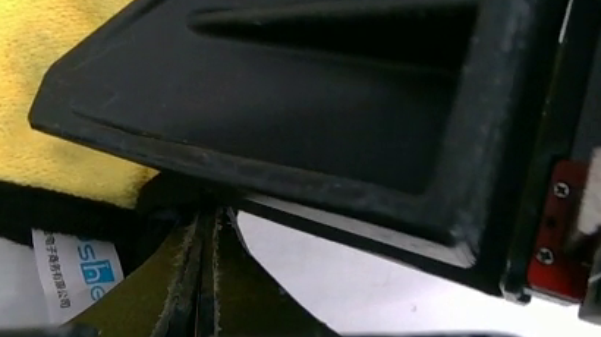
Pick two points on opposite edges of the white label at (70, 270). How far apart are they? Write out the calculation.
Physical span ≈ 1.9 cm
Edges: (39, 279), (117, 259)
Span in pixels = √((117 − 39)² + (279 − 259)²) = 81 px
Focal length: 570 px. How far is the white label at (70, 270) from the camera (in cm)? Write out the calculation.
Distance = focal length × physical span / span in pixels = 570 × 1.9 / 81 = 13.4 cm
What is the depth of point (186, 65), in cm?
9.1
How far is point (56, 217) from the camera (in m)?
0.139
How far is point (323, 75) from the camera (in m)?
0.078
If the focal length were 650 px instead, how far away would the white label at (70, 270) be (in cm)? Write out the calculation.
Distance = focal length × physical span / span in pixels = 650 × 1.9 / 81 = 15.2 cm
